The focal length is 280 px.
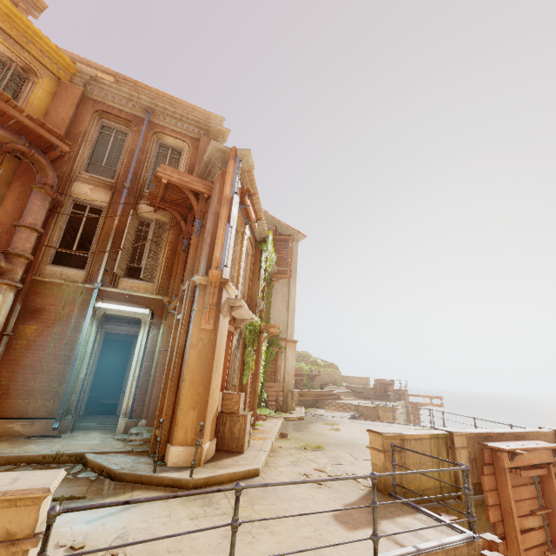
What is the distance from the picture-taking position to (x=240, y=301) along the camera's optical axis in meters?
8.31

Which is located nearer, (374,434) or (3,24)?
(374,434)

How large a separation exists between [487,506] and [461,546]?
382 centimetres

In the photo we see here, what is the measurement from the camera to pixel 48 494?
2.41 metres

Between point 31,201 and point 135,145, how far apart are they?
15.1ft

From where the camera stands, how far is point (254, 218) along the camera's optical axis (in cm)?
1163

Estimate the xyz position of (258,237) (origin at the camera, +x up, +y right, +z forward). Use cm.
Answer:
(205, -99, 1410)

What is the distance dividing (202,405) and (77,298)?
19.1ft

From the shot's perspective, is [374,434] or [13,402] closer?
[374,434]

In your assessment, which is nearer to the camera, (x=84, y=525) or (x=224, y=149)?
(x=84, y=525)

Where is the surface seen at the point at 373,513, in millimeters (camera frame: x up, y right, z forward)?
(-3289, 1339, 3877)

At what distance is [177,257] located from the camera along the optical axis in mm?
10828

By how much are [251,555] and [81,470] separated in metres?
4.69

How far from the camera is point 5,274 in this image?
797cm

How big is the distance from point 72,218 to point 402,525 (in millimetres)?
16061

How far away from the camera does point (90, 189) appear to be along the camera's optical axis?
10.5 metres

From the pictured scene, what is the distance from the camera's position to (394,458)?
607 centimetres

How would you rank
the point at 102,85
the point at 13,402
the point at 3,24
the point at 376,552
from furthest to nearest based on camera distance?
the point at 102,85 → the point at 3,24 → the point at 13,402 → the point at 376,552

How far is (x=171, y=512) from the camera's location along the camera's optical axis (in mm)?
4617

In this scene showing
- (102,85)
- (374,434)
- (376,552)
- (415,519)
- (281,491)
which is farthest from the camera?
(102,85)

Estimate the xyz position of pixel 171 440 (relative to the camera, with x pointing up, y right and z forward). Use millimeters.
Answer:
(-3834, -2505, 6543)

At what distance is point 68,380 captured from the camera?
8.41 meters

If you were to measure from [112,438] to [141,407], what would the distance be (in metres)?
1.11
